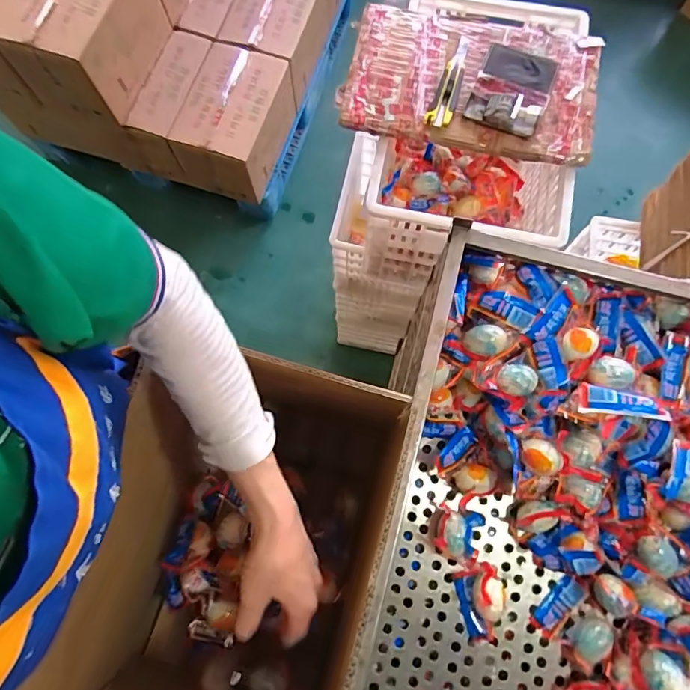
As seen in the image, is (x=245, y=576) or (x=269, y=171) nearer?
(x=245, y=576)

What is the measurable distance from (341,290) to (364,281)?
9.9 centimetres

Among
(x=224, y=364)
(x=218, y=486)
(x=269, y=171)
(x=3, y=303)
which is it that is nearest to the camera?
(x=3, y=303)

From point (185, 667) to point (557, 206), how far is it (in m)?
0.894

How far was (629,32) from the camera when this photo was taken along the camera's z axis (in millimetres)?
2054

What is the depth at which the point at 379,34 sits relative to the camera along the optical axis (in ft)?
2.586

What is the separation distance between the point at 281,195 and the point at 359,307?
0.666m

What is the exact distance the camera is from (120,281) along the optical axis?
317 mm

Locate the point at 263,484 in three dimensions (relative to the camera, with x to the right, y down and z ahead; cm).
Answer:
(-6.8, 11.6, 40.1)

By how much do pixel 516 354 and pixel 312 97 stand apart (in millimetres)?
1671

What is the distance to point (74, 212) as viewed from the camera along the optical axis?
29.7 centimetres

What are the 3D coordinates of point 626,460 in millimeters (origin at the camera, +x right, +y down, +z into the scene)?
(346, 142, 592)

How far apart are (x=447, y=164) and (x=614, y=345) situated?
46.4cm

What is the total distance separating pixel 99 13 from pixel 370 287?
1019 millimetres

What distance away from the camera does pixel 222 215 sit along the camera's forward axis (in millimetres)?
1731

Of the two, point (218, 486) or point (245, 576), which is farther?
point (218, 486)

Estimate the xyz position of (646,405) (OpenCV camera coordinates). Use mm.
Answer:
(358, 72, 570)

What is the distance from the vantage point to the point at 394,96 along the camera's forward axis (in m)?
0.763

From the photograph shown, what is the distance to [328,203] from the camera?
1.789 m

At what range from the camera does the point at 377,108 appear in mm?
763

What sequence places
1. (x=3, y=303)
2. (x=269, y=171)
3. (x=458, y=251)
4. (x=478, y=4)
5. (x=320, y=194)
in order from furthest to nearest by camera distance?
(x=320, y=194) → (x=269, y=171) → (x=478, y=4) → (x=458, y=251) → (x=3, y=303)

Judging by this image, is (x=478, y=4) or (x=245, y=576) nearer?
(x=245, y=576)

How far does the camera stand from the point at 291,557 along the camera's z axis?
41.2cm
